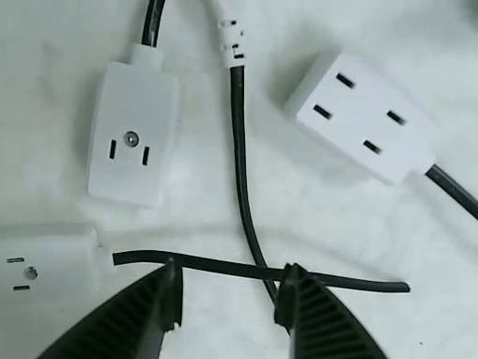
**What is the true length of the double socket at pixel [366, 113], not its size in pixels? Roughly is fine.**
It measures roughly 6 cm.

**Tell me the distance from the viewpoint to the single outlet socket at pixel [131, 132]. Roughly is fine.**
The depth is 15 cm.

